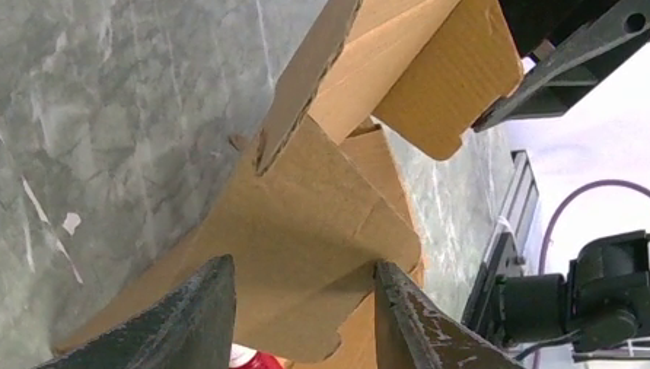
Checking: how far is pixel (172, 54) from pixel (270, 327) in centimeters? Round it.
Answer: 15 cm
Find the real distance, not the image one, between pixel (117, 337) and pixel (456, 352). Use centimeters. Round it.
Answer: 5 cm
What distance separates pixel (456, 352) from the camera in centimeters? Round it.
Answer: 9 cm
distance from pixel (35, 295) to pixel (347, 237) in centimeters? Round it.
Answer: 11 cm
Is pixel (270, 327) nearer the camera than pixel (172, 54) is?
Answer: yes
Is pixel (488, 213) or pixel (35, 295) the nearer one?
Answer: pixel (35, 295)
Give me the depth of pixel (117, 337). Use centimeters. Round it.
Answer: 9 cm
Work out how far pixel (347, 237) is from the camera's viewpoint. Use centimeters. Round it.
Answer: 15 cm
